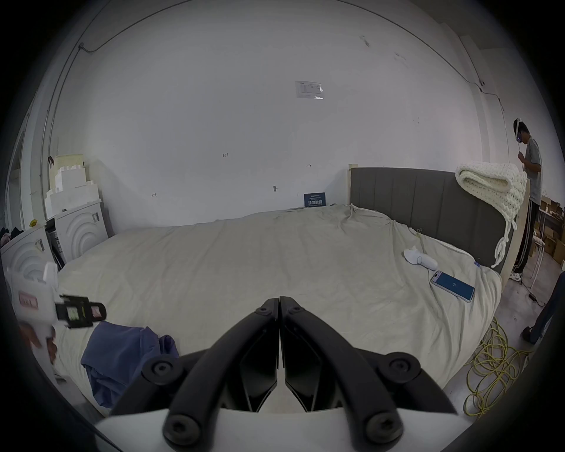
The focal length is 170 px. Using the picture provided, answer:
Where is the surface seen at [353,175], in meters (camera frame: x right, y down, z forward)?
(0.521, -0.375, 1.132)

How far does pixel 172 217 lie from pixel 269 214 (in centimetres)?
78.4

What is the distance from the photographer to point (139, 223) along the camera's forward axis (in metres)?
1.093

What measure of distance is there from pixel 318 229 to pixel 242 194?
2.174ft

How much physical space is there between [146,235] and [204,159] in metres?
0.675

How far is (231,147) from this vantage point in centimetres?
107.4

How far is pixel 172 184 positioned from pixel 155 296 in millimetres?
994

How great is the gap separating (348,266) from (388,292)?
15.6 cm

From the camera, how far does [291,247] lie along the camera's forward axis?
635 millimetres

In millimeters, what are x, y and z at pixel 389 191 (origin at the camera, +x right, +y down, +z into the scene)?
(566, -185, 761)

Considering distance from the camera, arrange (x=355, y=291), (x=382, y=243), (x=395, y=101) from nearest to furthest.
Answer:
(x=355, y=291) → (x=382, y=243) → (x=395, y=101)

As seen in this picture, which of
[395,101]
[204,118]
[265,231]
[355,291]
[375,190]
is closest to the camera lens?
[355,291]

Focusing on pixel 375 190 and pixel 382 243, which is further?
pixel 375 190

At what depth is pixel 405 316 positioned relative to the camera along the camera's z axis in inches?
10.55

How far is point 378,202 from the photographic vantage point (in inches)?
34.15

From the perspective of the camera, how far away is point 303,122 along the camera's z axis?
1.092 meters

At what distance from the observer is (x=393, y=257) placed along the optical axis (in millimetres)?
478

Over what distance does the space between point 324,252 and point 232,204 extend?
84.7 cm

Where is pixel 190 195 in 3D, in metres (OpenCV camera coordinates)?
(-0.692, -0.235, 1.118)

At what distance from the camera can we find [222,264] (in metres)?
0.542

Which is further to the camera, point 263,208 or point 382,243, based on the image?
point 263,208

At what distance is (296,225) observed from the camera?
86.7cm

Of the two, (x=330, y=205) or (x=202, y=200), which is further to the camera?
(x=330, y=205)
